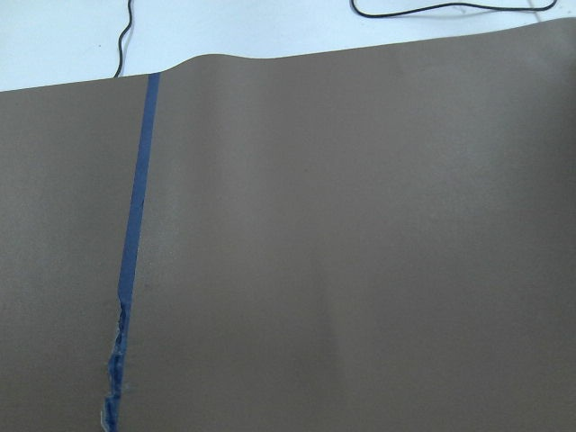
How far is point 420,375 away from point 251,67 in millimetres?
312

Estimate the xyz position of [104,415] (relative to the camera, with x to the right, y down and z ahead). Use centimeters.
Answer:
(-12.4, 13.3, 28.2)

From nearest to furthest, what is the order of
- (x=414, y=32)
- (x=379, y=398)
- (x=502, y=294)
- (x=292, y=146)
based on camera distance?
(x=379, y=398), (x=502, y=294), (x=292, y=146), (x=414, y=32)

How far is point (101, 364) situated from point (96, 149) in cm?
19.2

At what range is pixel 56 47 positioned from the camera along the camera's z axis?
0.608 metres

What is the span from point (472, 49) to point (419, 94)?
0.077 m

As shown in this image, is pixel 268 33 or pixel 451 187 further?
pixel 268 33

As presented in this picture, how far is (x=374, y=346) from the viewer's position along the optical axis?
0.286 meters

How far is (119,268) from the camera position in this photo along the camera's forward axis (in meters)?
0.327

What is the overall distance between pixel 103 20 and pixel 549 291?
667 mm

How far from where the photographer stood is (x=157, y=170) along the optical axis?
0.367 m

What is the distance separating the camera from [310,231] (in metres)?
0.329

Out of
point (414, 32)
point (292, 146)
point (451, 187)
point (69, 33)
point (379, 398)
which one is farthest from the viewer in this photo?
point (69, 33)

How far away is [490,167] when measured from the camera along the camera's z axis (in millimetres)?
341

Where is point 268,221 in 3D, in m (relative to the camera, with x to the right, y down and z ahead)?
(-0.016, 0.003, 0.336)

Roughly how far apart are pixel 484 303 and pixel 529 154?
0.455 feet

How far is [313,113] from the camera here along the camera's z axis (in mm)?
382

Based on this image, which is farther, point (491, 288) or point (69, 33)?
point (69, 33)

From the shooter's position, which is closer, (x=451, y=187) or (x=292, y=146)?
(x=451, y=187)

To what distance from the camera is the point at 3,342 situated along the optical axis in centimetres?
30.9

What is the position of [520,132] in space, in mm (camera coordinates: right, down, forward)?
(197, -73, 355)

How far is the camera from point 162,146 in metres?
0.378

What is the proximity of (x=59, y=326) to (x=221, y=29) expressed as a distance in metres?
0.460
